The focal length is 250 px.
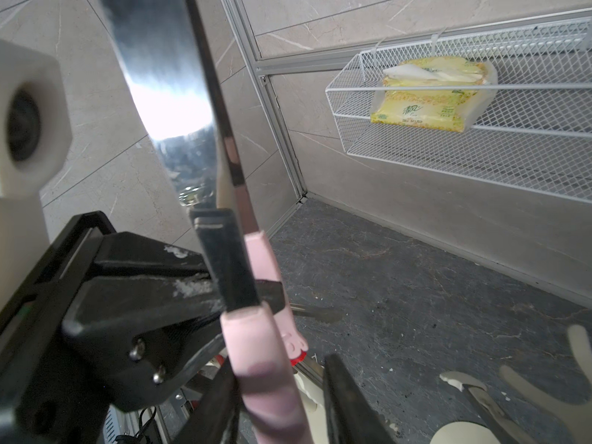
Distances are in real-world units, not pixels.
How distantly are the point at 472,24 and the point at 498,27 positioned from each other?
33 millimetres

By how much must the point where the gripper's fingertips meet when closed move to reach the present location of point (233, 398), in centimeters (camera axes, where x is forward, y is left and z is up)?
(-3.0, 1.3, 0.7)

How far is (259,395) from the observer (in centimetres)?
6.8

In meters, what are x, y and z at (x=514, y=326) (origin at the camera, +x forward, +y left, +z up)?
(0.474, -0.400, -0.178)

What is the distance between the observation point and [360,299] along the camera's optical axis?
0.595m

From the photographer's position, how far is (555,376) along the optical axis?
16.38 inches

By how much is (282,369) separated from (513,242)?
0.612 metres

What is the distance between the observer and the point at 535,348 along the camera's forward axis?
0.446 metres

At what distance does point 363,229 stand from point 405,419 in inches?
16.35

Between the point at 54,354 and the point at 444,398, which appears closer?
the point at 54,354

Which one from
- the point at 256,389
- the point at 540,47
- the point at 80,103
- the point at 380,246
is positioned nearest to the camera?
the point at 256,389

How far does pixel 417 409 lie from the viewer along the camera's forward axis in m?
0.439

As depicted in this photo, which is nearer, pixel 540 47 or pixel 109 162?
pixel 540 47

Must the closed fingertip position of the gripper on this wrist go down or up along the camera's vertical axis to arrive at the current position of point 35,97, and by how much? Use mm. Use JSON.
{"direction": "up", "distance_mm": 78}

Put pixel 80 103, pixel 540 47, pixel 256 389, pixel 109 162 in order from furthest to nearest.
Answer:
pixel 109 162, pixel 80 103, pixel 540 47, pixel 256 389

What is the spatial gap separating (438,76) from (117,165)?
630 mm

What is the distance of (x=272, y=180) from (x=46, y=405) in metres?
0.826

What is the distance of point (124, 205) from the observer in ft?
1.908

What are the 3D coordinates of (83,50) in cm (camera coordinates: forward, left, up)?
(45.8, 40.9, 30.8)

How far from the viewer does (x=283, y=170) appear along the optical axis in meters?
0.892

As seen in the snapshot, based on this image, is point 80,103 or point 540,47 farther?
point 80,103

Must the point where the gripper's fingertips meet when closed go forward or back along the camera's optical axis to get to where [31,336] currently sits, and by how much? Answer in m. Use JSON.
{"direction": "back", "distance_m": 0.021}

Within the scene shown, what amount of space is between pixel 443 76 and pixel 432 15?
0.402 feet

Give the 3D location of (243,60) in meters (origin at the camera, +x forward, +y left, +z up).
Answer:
(0.669, 0.145, 0.410)

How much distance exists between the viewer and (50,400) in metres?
0.071

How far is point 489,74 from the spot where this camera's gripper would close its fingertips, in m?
0.360

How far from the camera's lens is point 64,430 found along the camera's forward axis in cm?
7.4
